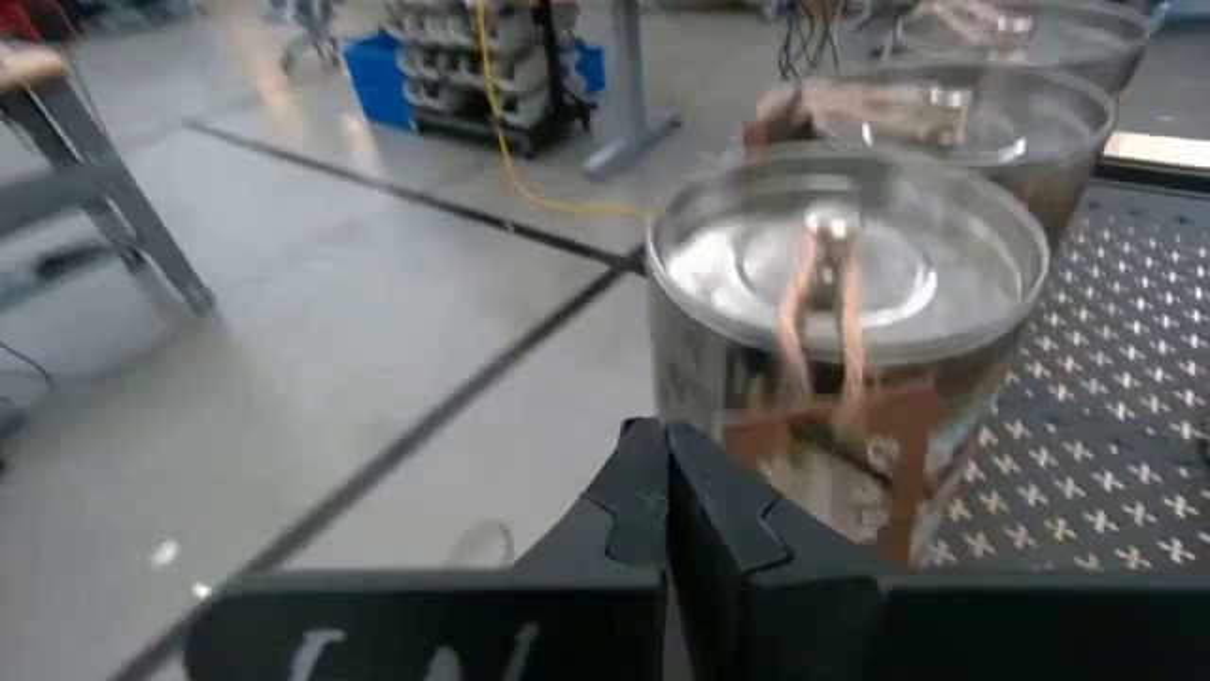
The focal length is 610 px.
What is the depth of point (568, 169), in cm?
271.6
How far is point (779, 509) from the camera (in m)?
0.072
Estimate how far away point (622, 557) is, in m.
0.062
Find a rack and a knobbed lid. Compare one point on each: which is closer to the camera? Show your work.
Rack: at (543, 38), depth ≈ 269.0 cm
Knobbed lid: at (948, 237), depth ≈ 12.5 cm
Depths: 12.5 < 269.0
Closer: knobbed lid
